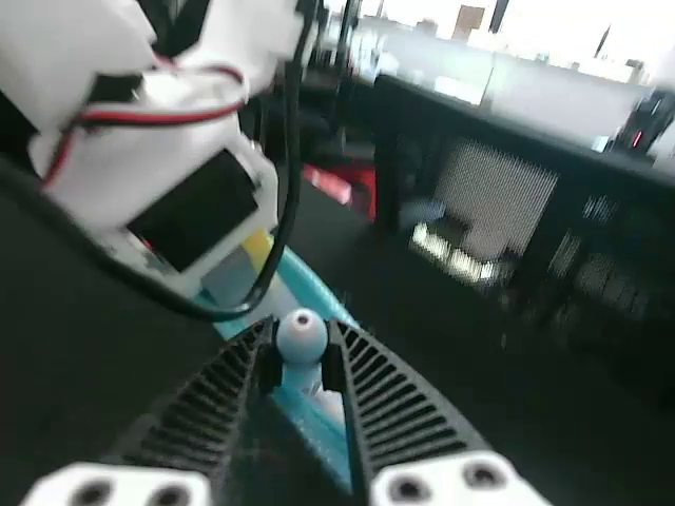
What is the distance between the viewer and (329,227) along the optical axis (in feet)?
1.749

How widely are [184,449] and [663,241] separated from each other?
44.8 centimetres

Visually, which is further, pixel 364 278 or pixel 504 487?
pixel 364 278

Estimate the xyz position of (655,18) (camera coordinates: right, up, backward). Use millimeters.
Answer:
(1167, 822, -1711)

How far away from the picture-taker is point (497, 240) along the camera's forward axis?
0.533 m

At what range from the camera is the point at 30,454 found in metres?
0.262

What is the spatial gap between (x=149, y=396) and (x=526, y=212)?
391mm

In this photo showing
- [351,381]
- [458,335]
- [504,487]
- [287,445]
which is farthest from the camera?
[458,335]

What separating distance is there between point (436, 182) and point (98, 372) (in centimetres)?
39.7

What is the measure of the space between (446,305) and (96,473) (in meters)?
0.415

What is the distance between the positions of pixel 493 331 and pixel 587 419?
10.1 centimetres

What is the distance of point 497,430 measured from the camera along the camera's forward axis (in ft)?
1.139

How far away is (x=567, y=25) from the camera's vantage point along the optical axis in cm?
194.0

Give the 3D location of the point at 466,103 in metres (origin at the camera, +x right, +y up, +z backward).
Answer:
(0.138, 0.146, -0.490)

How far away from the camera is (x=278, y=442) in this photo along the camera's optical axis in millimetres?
300

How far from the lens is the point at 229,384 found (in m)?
0.097

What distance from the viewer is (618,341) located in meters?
0.470

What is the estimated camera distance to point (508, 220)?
0.515 metres

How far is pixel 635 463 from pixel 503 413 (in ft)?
0.325

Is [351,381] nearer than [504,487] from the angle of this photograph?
No

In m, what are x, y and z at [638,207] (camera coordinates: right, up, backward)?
(0.259, 0.033, -0.405)

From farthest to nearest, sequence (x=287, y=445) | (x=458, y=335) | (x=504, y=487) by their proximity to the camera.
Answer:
(x=458, y=335)
(x=287, y=445)
(x=504, y=487)

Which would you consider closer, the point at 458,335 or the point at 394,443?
the point at 394,443
